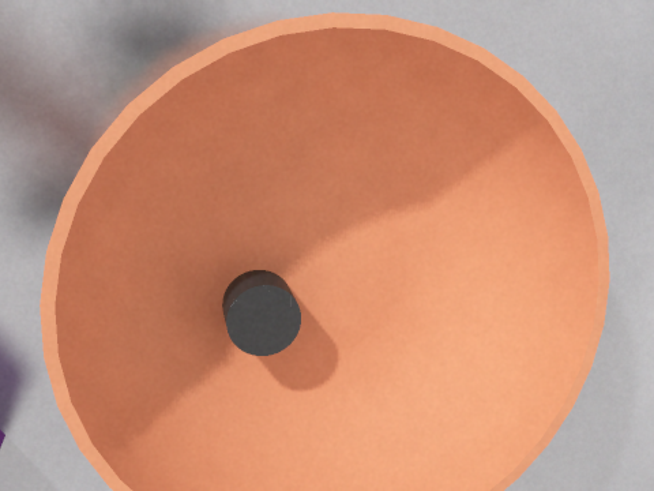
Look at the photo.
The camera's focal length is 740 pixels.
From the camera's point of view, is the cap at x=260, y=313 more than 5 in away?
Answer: Yes.
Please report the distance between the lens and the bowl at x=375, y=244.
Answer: 8.3 in.
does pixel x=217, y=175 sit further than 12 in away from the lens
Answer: No.
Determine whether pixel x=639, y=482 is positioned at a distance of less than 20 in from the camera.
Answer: Yes.
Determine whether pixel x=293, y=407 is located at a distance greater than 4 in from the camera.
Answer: Yes.
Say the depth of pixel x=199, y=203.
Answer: 7.7 in.
